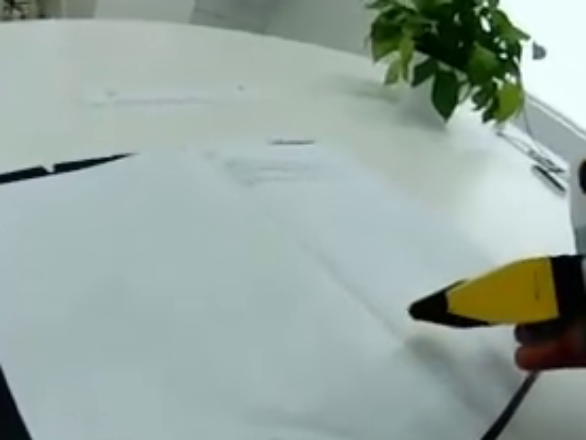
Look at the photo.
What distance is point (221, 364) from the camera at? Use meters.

Roughly 0.189 meters from the viewpoint.

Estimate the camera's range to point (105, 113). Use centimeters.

Approximately 40.9 centimeters.

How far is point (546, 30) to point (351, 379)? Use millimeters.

Just about 2573 millimeters.

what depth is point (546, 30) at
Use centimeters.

About 202.9 centimeters.

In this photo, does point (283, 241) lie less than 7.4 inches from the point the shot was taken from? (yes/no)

no

